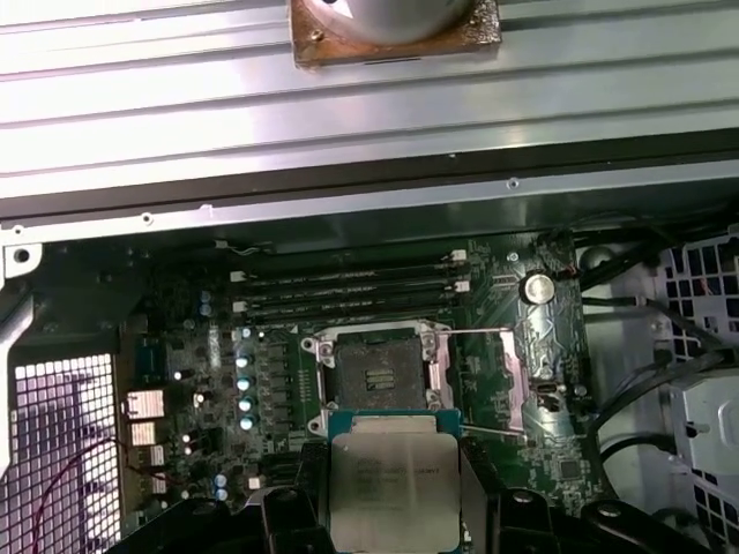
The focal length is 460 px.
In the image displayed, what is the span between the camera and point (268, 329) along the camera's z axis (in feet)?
1.039

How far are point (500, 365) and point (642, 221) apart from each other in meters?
0.130

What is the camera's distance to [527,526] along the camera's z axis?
3.83 inches

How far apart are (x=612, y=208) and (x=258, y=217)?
0.688 ft

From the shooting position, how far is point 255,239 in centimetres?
28.6

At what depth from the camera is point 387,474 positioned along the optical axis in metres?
0.149

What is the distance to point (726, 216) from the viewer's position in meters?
0.283

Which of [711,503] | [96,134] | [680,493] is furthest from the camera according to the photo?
[96,134]

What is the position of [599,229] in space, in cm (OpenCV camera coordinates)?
(16.9, -3.8, 33.1)

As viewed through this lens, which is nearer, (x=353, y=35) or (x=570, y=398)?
(x=570, y=398)

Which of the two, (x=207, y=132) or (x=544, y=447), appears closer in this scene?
(x=544, y=447)

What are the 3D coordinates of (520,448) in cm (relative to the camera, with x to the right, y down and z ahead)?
(10.3, 11.3, 30.8)

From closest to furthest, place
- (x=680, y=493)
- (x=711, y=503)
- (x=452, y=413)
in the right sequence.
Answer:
1. (x=452, y=413)
2. (x=711, y=503)
3. (x=680, y=493)

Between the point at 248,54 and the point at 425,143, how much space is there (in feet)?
0.507

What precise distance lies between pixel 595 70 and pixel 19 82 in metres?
0.445

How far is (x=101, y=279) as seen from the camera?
0.232m

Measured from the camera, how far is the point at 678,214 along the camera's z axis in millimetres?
307

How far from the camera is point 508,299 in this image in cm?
31.5

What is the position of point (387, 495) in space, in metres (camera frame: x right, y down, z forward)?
(0.007, 0.070, 0.149)

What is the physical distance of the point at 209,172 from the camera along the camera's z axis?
34.9 cm

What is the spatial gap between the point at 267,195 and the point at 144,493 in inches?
9.27

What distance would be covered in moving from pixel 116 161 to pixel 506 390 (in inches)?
13.23

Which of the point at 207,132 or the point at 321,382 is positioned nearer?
the point at 321,382
